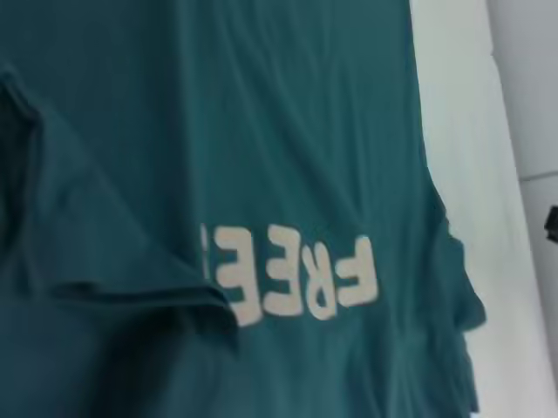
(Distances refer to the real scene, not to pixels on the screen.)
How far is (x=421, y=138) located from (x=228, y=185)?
12.23 inches

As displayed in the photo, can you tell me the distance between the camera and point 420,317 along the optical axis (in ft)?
1.548

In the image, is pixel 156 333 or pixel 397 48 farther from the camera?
pixel 397 48

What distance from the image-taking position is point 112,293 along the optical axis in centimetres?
22.6

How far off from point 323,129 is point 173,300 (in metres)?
0.200

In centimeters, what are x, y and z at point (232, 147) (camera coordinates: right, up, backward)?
(-2.3, 3.7, -30.2)

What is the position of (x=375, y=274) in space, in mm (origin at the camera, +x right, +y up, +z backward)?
(76, -46, -396)

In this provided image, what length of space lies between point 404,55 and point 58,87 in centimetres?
40.8

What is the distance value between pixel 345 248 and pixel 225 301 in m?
0.137

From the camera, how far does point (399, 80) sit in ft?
1.733

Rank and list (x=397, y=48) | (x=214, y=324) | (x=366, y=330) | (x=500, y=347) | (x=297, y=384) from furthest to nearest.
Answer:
1. (x=500, y=347)
2. (x=397, y=48)
3. (x=366, y=330)
4. (x=297, y=384)
5. (x=214, y=324)

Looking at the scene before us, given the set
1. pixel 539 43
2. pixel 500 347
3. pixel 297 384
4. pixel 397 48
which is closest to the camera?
pixel 297 384

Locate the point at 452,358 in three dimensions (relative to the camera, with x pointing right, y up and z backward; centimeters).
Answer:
(16.3, -13.3, -48.9)

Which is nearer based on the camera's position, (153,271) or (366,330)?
(153,271)

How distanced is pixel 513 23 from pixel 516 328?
0.495 metres

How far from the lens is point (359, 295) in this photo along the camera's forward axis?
0.389 metres

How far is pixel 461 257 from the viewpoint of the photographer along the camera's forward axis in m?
0.569

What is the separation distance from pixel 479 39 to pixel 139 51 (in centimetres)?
66.9

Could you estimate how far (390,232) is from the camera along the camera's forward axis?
0.457 meters

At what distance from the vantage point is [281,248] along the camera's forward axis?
33.3cm

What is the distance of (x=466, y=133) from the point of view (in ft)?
2.207

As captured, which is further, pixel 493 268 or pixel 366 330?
pixel 493 268

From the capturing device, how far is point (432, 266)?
49.6 cm
